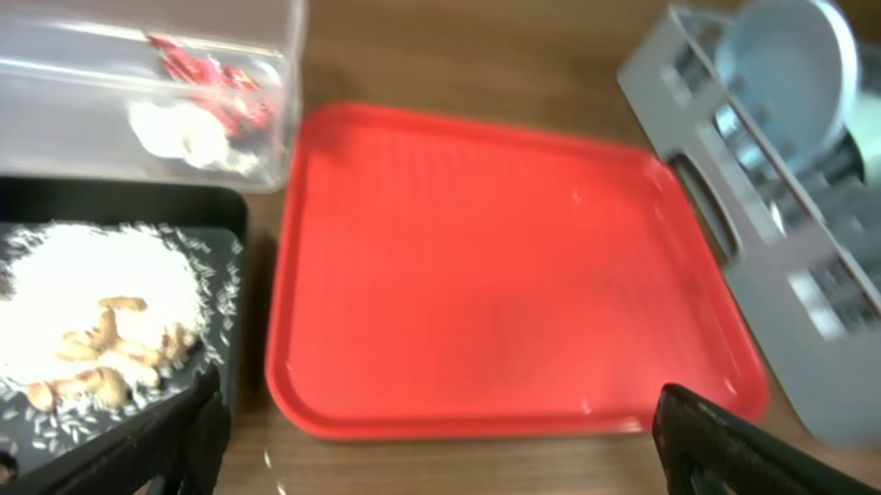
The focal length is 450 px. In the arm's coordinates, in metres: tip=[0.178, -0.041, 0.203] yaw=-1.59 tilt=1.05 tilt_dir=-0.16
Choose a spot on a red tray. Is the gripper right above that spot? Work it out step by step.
Red tray: at (503, 296)
Spot straight below the gripper: (351, 490)
Error right in the picture ≈ 0.107 m
Error up in the picture ≈ 0.147 m
Picture right, in the arm's axes = (cos(yaw), sin(yaw)) = (cos(-1.59), sin(-1.59)) = (-0.019, -1.000)
Picture up, in the arm's axes = (-sin(yaw), cos(yaw)) = (1.000, -0.019)
Move = error right * picture right + error up * picture up = 0.107 * (-0.019, -1.000) + 0.147 * (1.000, -0.019) = (0.145, -0.110) m
New position = tip + move = (0.178, -0.041) + (0.145, -0.110) = (0.323, -0.151) m
Length of the move = sqrt(0.145^2 + (-0.110)^2) = 0.182 m
Lined up (within 0.02 m)? 0.182 >= 0.02, so no
